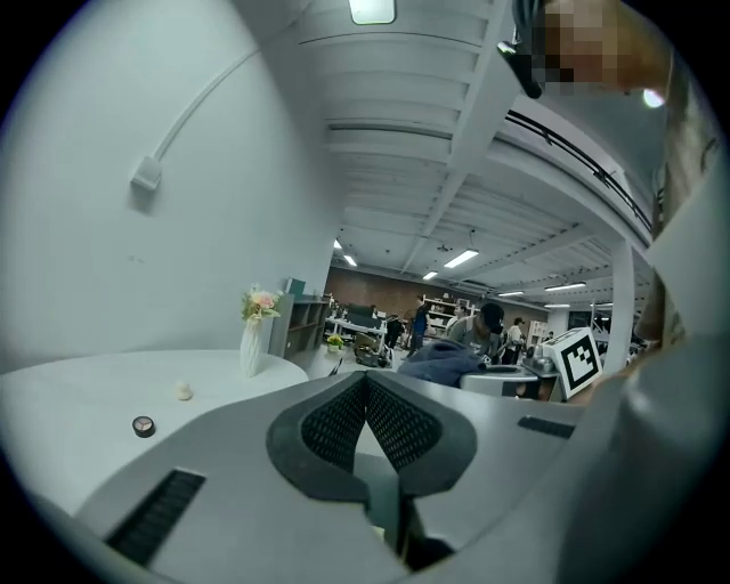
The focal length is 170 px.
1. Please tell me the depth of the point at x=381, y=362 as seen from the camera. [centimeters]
372.9 cm
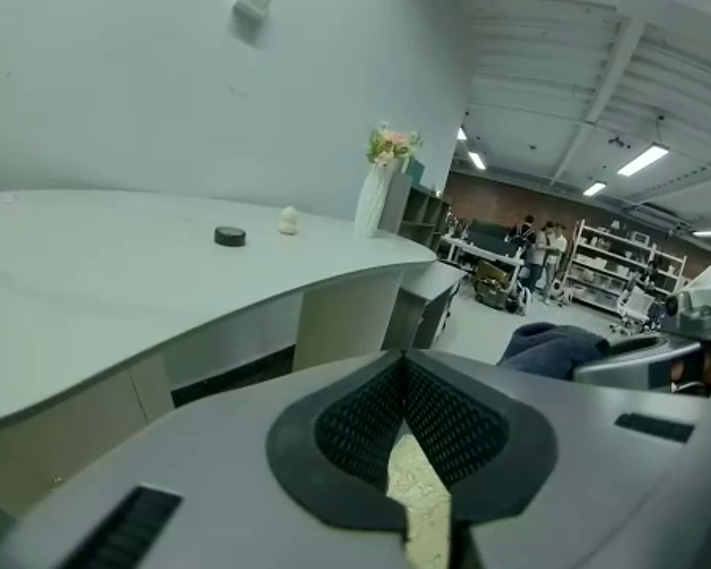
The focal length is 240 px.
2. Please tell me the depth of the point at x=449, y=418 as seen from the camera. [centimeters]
7.4 cm
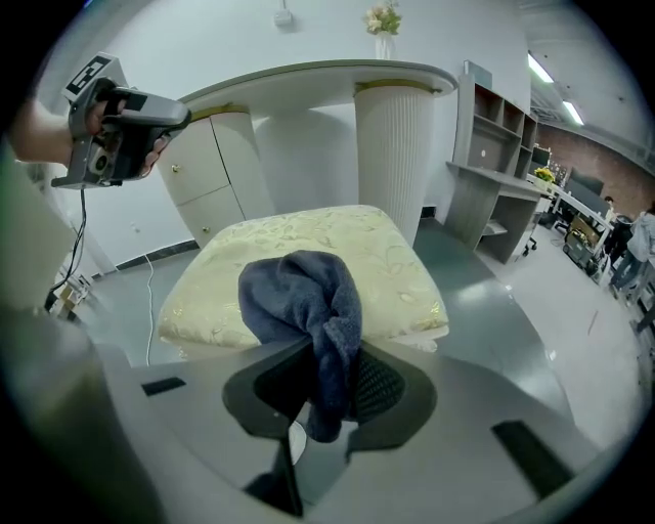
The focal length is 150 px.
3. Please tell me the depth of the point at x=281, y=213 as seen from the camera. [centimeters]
100.5 cm
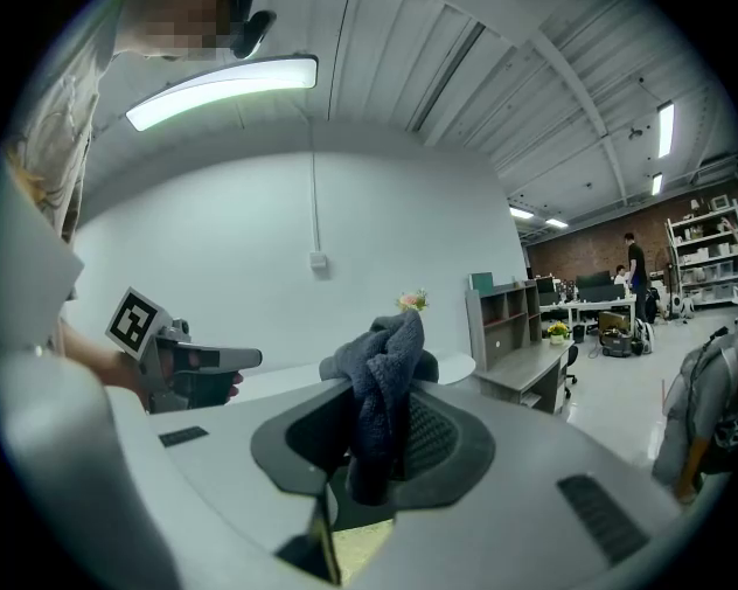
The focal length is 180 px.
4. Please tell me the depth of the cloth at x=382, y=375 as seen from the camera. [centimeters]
8.7 cm
